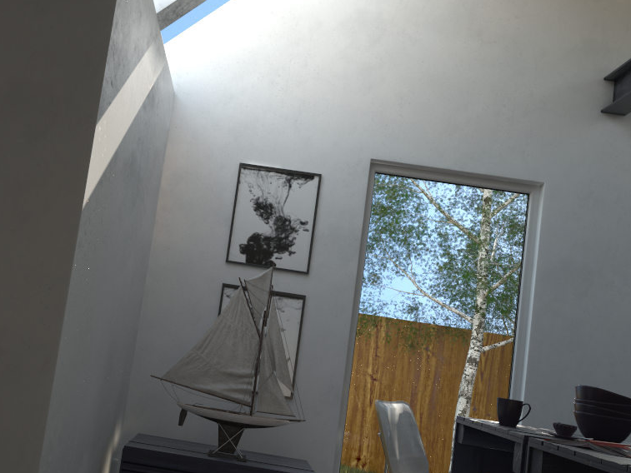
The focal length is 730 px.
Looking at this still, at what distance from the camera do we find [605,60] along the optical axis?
453cm

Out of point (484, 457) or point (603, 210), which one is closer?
point (484, 457)

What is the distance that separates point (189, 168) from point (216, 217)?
0.33 metres

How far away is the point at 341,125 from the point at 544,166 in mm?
1165

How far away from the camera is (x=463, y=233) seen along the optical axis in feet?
14.4

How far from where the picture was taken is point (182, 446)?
3.57m

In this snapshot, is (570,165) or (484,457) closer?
(484,457)

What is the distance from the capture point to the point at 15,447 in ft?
7.04

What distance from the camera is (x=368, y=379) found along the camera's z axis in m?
4.19

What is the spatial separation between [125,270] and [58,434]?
3.52ft

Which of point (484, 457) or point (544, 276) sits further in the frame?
point (544, 276)

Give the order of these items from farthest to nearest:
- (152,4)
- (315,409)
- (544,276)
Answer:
(544,276), (315,409), (152,4)

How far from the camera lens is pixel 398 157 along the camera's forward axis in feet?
14.1

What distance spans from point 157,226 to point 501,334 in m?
2.04

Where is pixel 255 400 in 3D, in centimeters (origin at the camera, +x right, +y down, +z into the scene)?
(-34, 91, 400)

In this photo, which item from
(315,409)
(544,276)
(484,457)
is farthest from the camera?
(544,276)

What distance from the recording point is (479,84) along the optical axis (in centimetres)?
443

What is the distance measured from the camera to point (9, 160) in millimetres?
2284

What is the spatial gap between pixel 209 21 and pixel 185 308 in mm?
1703

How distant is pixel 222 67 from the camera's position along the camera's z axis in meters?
4.28

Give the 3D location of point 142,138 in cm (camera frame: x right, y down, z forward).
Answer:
(-79, -45, 331)

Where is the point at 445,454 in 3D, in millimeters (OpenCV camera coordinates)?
(701, 1217, 4168)

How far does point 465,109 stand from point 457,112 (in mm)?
50
